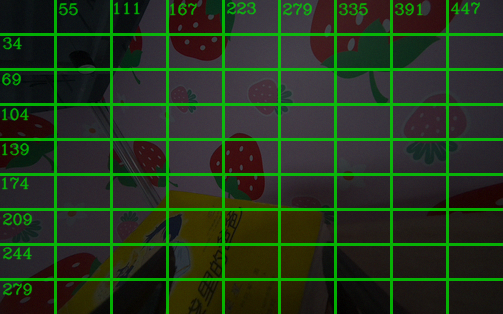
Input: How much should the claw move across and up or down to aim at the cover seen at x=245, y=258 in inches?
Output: 0.0 left; 0.8 down
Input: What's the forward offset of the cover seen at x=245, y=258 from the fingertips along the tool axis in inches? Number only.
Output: 0.5
